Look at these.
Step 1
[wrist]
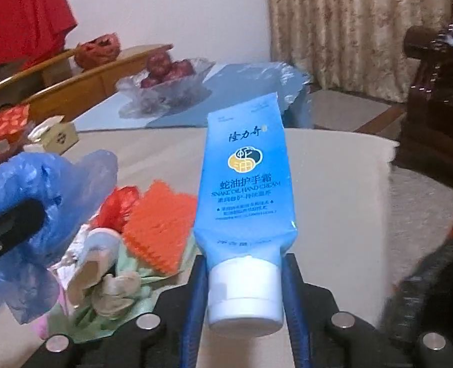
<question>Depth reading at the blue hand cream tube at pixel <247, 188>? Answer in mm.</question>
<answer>143</answer>
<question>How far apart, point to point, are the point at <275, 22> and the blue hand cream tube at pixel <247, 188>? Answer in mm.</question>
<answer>2630</answer>
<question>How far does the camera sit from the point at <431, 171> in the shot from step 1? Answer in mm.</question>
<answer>1165</answer>
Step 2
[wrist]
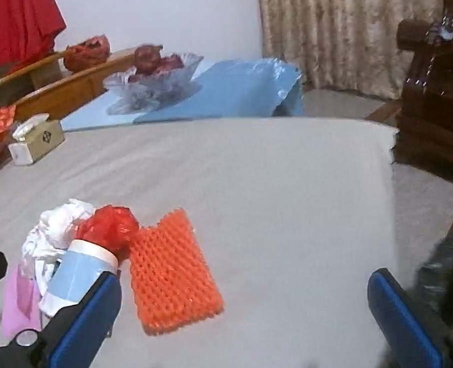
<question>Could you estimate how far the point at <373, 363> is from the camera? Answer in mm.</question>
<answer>164</answer>
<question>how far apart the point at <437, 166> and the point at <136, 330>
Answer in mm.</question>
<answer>1374</answer>
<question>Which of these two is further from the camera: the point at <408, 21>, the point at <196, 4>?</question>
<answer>point at <196, 4></answer>
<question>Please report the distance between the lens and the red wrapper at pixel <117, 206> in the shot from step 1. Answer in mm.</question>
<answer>315</answer>
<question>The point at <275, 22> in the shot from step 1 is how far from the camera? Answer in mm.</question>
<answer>2349</answer>
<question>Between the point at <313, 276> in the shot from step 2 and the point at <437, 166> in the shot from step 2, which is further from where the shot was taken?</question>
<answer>point at <437, 166> in the shot from step 2</answer>
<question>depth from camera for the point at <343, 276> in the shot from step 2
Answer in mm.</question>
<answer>233</answer>
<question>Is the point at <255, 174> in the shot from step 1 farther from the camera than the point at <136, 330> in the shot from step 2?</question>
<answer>Nope.</answer>
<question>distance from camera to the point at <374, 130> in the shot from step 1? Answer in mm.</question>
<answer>1561</answer>
